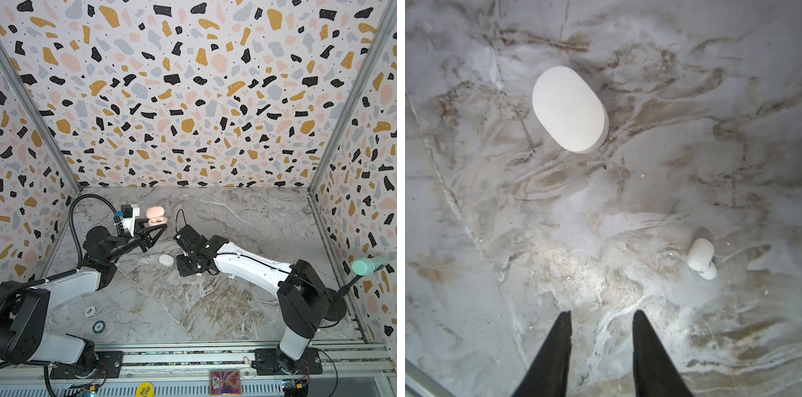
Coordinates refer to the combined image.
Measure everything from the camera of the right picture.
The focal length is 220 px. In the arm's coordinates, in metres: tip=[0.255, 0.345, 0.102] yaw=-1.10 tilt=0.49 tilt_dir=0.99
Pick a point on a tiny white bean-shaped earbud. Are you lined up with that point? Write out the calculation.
Tiny white bean-shaped earbud: pixel (701, 258)
Spot straight below the gripper: (627, 259)
Error right in the image ≈ 0.052 m
Error up in the image ≈ 0.008 m
Image right, in the arm's axes = (cos(yaw), sin(yaw)) = (cos(-1.10), sin(-1.10)) = (0.454, -0.891)
Image up, in the arm's axes = (-sin(yaw), cos(yaw)) = (0.891, 0.454)
Move = error right · image right + error up · image up = 0.052 · (0.454, -0.891) + 0.008 · (0.891, 0.454) = (0.031, -0.043) m
New position = tip + move = (0.255, 0.345) + (0.031, -0.043) = (0.286, 0.302) m
Length of the move = √(0.031² + (-0.043)²) = 0.053 m
Lined up (within 0.02 m)? 0.053 ≥ 0.02, so no
